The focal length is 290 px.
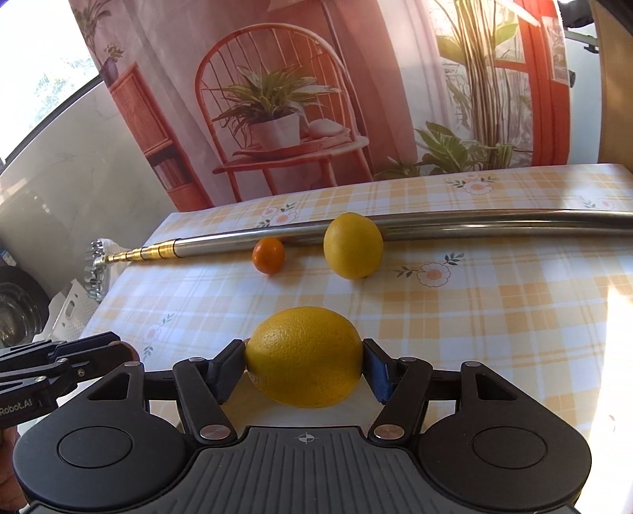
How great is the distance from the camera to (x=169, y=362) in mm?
282

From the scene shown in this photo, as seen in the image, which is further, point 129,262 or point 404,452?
point 129,262

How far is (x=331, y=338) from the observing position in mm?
117

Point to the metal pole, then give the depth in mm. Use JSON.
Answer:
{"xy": [494, 226], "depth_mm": 238}

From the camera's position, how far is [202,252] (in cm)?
39.8

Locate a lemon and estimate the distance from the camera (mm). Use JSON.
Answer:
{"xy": [303, 356], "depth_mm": 113}

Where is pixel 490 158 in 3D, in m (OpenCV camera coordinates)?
(0.416, -0.261, 0.523)

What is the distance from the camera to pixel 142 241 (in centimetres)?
122.2

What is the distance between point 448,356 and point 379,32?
0.592 m

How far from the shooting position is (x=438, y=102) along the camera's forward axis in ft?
1.629

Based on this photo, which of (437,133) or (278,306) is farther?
(437,133)

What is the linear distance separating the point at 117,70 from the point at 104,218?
2.247ft

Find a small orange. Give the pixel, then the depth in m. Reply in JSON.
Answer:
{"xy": [268, 255], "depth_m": 0.311}

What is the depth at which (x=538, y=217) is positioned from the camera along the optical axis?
215mm

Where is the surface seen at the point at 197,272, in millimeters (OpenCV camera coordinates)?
(-144, -5, 385)

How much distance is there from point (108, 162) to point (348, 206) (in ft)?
3.709

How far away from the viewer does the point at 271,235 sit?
1.114ft

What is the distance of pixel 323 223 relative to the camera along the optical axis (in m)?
0.314

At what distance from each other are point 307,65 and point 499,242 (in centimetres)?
54.4

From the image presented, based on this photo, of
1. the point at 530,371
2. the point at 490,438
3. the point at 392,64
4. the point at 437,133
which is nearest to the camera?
the point at 490,438
